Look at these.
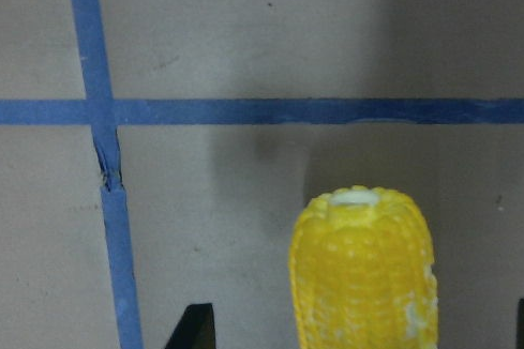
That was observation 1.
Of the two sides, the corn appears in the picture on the right.
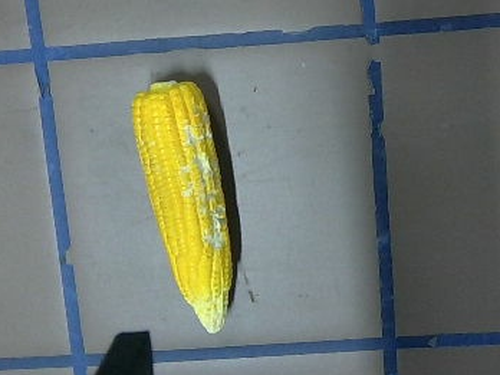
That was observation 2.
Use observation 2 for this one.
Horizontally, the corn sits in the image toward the left.
